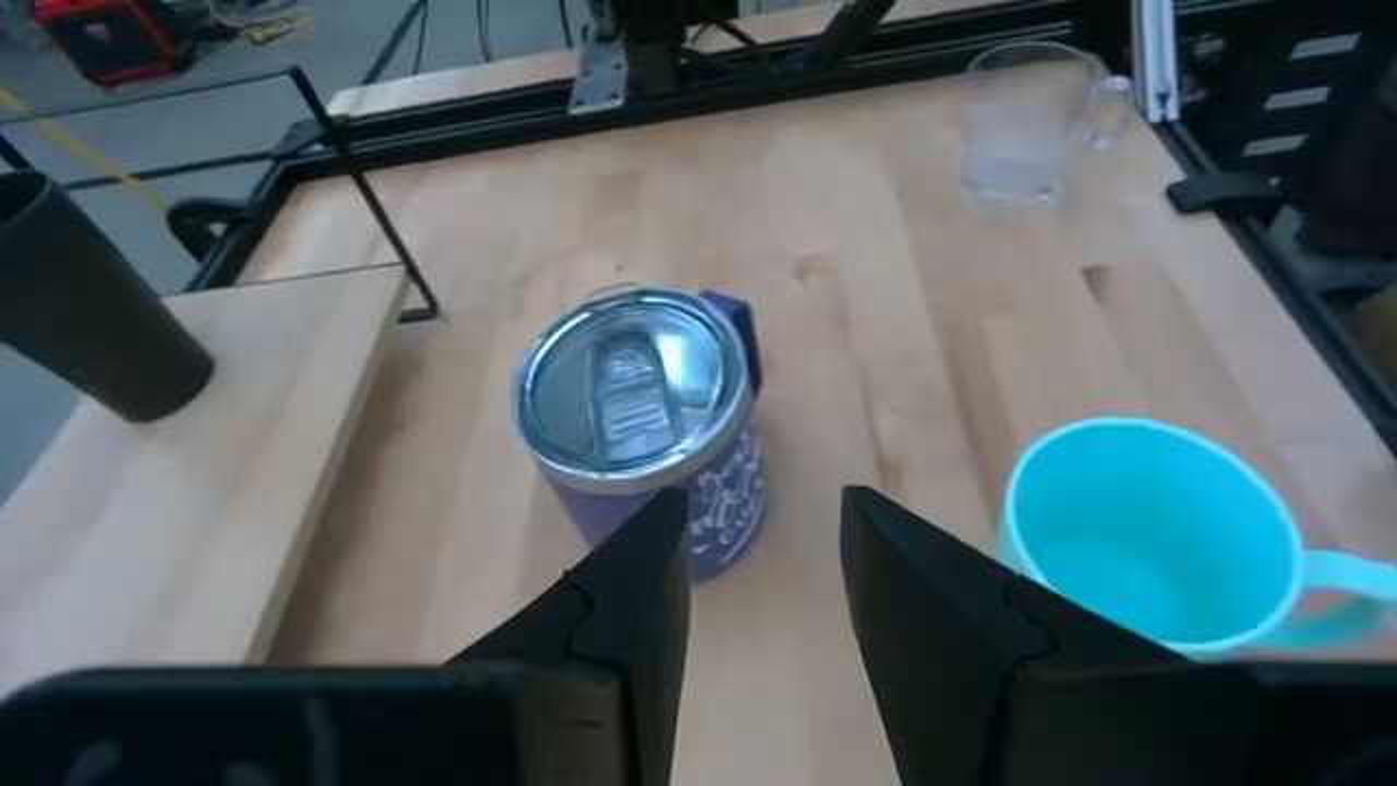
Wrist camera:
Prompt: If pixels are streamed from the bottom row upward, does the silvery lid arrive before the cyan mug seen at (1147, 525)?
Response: No

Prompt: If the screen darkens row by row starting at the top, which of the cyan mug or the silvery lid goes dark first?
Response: The silvery lid

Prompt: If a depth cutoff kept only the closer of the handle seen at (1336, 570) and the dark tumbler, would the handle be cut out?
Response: No

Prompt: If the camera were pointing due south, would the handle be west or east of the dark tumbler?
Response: West

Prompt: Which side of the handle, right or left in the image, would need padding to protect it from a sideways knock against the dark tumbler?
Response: Left

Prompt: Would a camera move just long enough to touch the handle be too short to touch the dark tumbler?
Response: Yes

